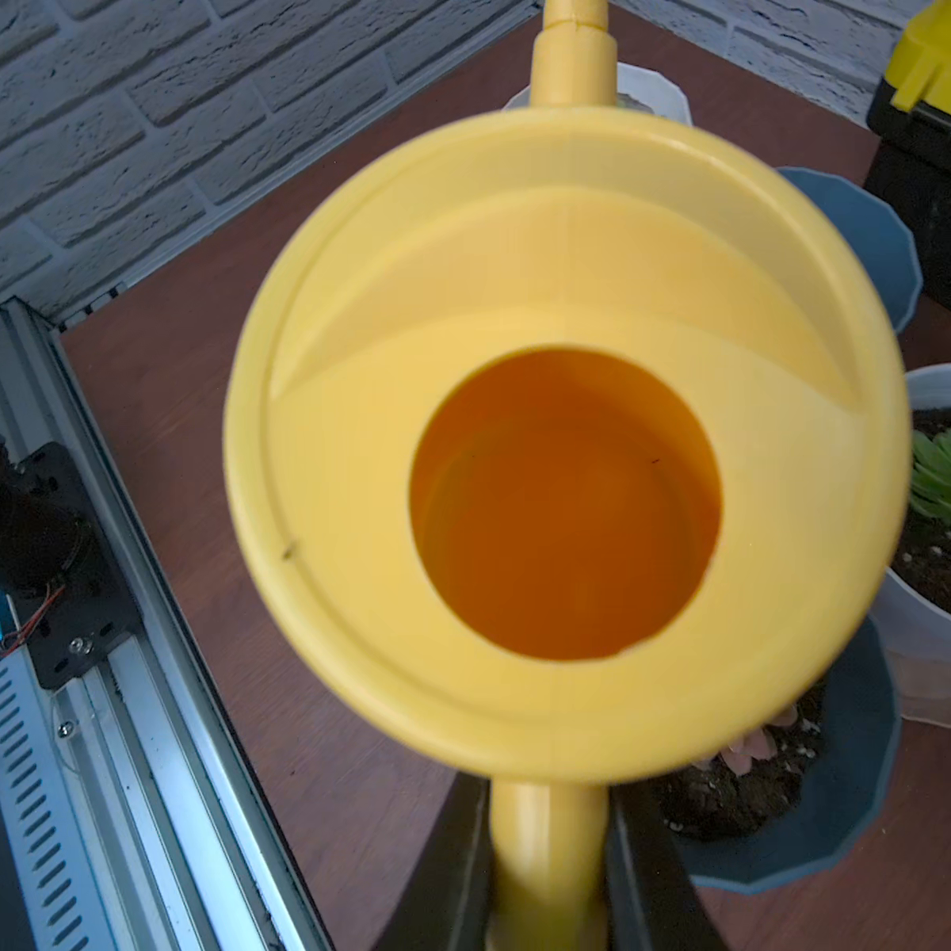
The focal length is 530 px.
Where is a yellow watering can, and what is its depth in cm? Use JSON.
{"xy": [477, 384], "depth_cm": 7.1}
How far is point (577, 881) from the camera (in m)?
0.064
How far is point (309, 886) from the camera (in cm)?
31.3
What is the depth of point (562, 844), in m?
0.063
